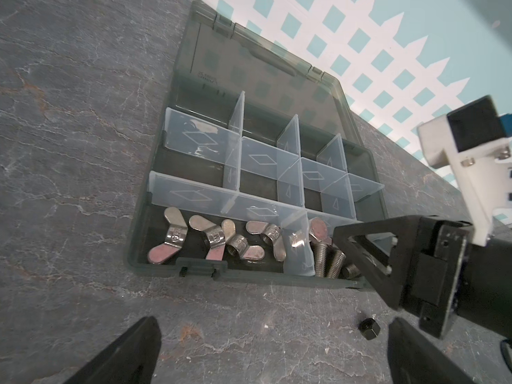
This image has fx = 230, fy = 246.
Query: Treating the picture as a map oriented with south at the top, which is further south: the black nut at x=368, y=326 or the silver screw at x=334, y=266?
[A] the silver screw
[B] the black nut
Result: [A]
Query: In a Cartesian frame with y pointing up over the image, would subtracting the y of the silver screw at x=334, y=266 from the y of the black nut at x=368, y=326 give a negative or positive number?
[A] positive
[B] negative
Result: [B]
